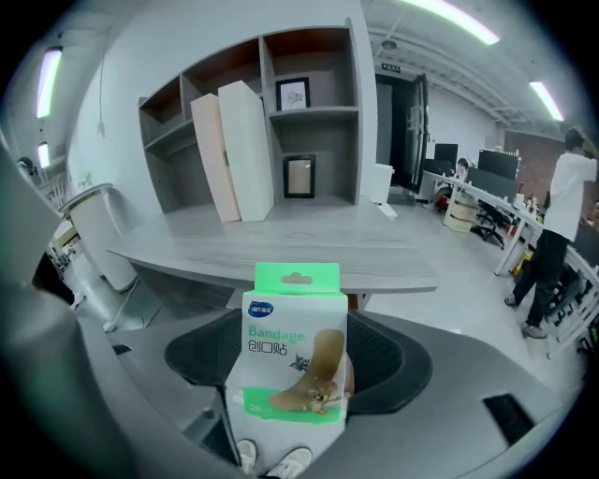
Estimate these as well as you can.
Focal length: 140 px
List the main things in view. bandage box, desk, shelves, picture frames, tall boxes, person, monitors
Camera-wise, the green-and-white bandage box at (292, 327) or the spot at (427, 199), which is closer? The green-and-white bandage box at (292, 327)
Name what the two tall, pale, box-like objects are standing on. the grey wood-grain desk
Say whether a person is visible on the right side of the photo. Yes, a person in a white top and dark trousers is on the right.
